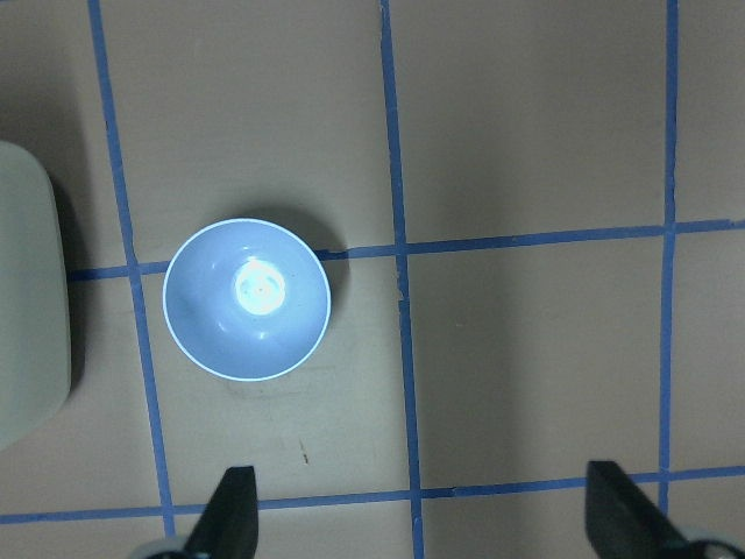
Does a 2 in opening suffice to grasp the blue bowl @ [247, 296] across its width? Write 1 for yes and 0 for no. 0
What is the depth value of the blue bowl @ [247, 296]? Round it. about 50 cm
